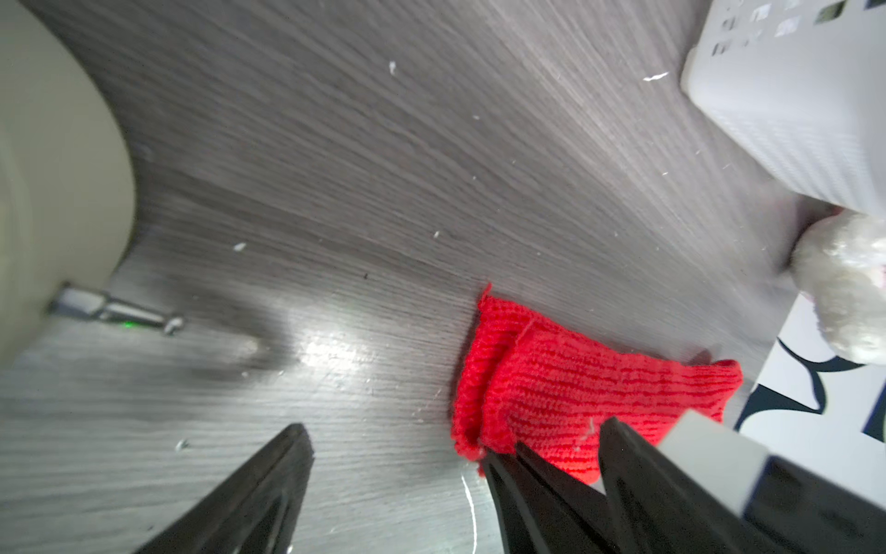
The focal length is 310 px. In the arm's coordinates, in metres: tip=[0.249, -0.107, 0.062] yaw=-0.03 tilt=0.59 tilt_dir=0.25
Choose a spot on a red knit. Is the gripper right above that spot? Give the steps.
Red knit: pixel (546, 383)
Where the gripper would land: (387, 361)
Offset right in the image ≈ 0.084 m
Offset up in the image ≈ -0.034 m
Image right, in the arm's axes = (cos(yaw), sin(yaw)) = (cos(-0.03), sin(-0.03)) = (1.000, -0.030)
Image up, in the arm's axes = (-sin(yaw), cos(yaw)) = (0.030, 1.000)
Move = offset right × image right + offset up × image up = 0.084 × (1.000, -0.030) + (-0.034) × (0.030, 1.000) = (0.083, -0.037) m
Target = tip + move = (0.249, -0.107) + (0.083, -0.037) = (0.332, -0.144) m
Distance to move = √(0.083² + (-0.037)²) = 0.091 m
Lined up (within 0.02 m)? 0.091 ≥ 0.02, so no
